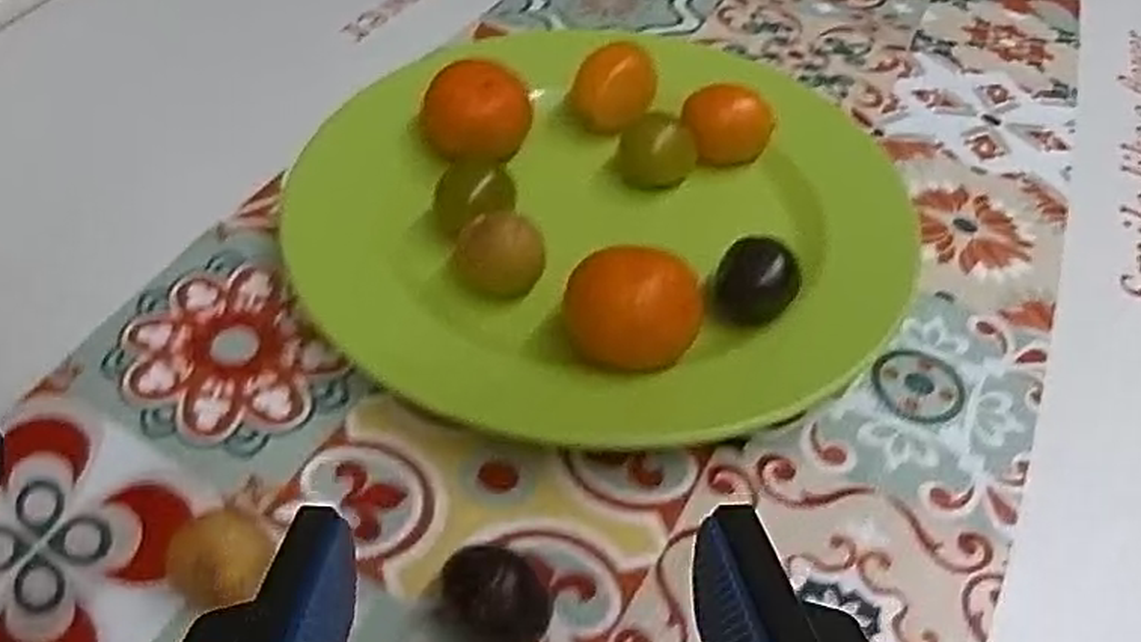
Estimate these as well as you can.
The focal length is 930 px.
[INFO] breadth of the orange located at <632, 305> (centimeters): 4
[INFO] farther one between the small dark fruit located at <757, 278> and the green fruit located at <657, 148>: green fruit
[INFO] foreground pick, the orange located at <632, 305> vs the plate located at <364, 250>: orange
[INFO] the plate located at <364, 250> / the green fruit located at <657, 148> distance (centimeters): 11
